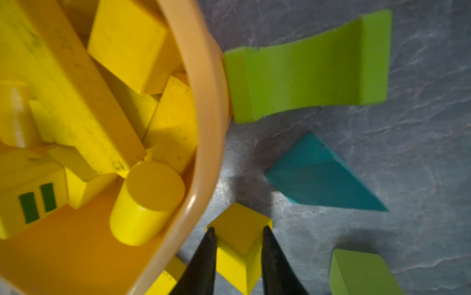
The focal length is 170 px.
Question: how much do i slide the jaws over and up or down so they're lined up on the green arch at (306, 68)
Answer: Right: 1.2 inches, up: 3.2 inches.

Question: how far is the green arch at (306, 68) in front of gripper along the direction its pointing
Answer: Roughly 0.8 inches.

